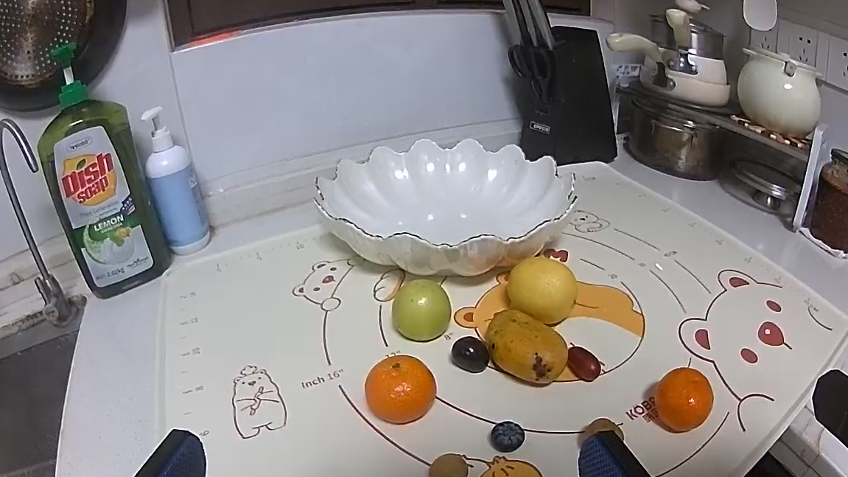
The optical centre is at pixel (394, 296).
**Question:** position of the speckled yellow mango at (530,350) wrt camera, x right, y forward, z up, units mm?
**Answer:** [96, 303, -32]

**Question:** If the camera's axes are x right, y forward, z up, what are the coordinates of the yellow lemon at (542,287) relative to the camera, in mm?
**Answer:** [120, 349, 14]

